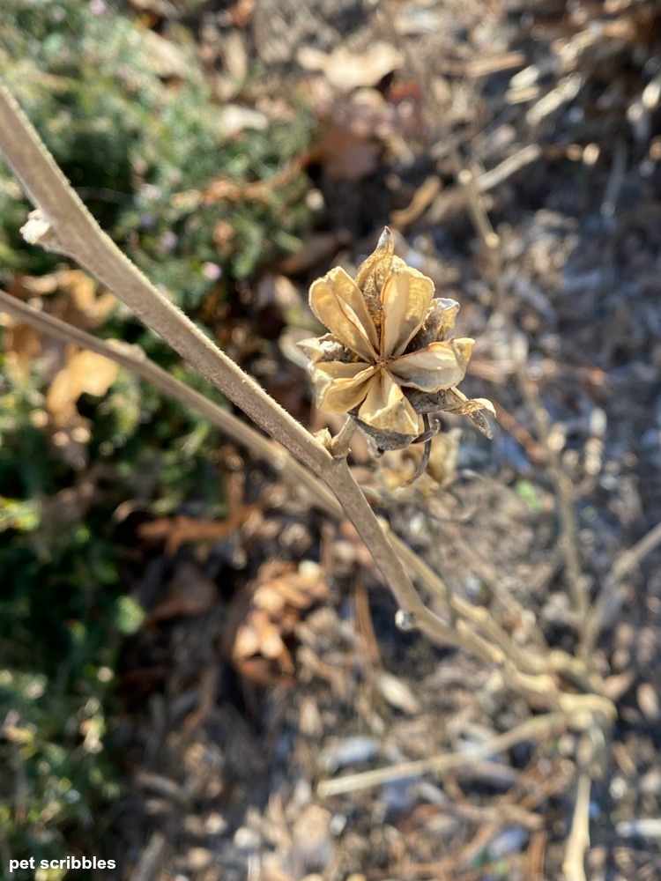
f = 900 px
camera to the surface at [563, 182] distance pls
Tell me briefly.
Depth: 15.5 inches.
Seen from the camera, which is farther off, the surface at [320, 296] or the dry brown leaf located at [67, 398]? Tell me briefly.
The dry brown leaf located at [67, 398] is deeper.
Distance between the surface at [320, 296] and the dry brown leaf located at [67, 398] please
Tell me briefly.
Close to 9.1 inches.
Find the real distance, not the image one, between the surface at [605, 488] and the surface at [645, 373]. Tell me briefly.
Roughly 2.0 inches in a straight line.
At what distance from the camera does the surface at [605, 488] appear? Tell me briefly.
14.3 inches from the camera.
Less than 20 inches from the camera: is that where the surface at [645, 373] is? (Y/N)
Y.
